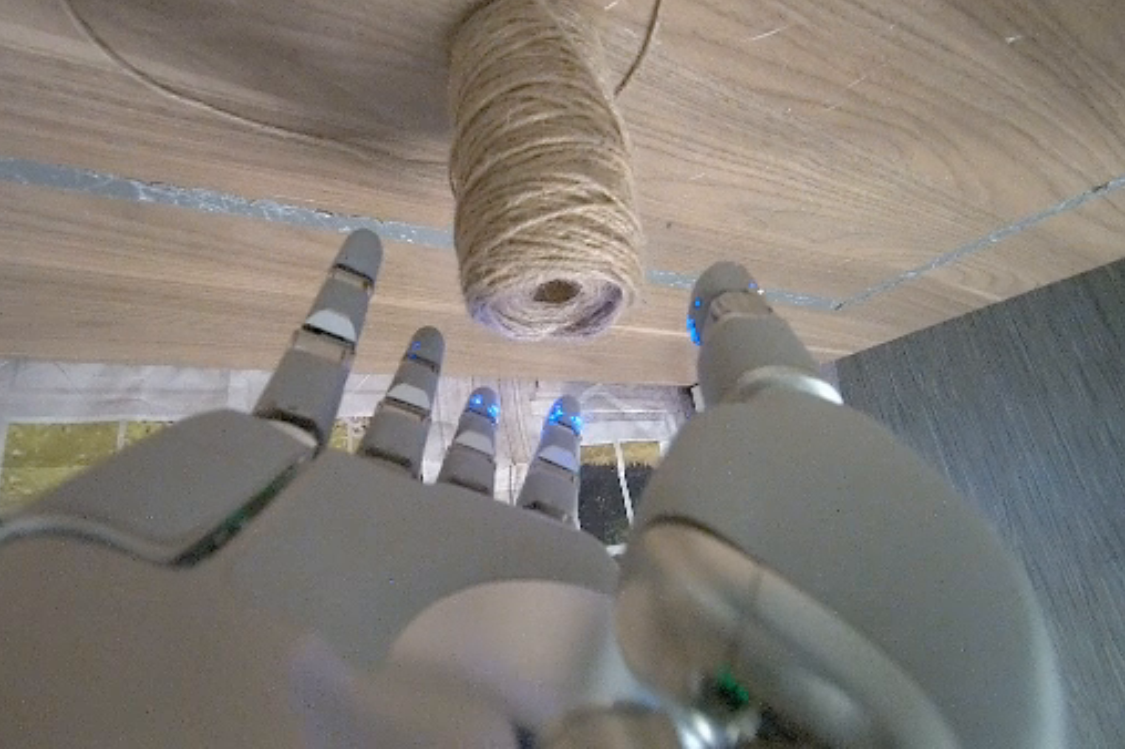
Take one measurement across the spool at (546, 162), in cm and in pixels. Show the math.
Actual size ≈ 6.4 cm
Edges: (449, 170), (630, 157)
Apparent size = √((630 - 449)² + (170 - 157)²) = 181 px
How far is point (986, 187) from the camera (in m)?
0.35
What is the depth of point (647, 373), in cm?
68.0
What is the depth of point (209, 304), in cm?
36.8
